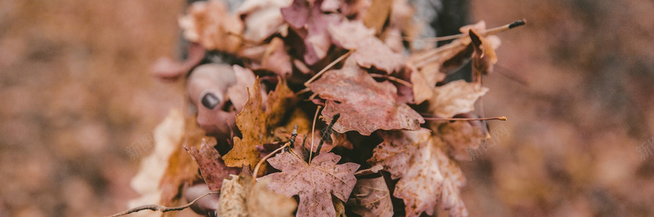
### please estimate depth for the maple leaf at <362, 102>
Approximately 237 mm.

